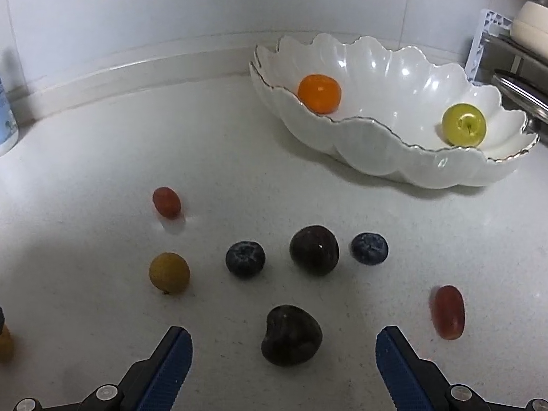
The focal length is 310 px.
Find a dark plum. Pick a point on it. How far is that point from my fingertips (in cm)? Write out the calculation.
Where the fingertips would meet: at (286, 330), depth ≈ 12.9 cm
Dark plum: at (290, 335), depth ≈ 13.1 cm
Ahead = object depth - fingertip depth = 13.1 - 12.9 = 0.2 cm
Right of the fingertips ≈ 0.2 cm
Down from the fingertips ≈ 0.3 cm
Straight-line distance = sqrt(ahead^2 + right^2 + down^2) = sqrt(0.2^2 + 0.2^2 + 0.3^2) = 0.4 cm
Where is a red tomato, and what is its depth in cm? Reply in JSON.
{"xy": [167, 202], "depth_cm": 19.6}
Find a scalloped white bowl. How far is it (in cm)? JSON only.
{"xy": [404, 162], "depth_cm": 18.0}
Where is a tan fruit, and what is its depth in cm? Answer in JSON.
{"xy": [169, 272], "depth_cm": 15.4}
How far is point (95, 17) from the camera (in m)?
0.265
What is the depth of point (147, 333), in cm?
14.9
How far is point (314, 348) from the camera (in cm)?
13.3
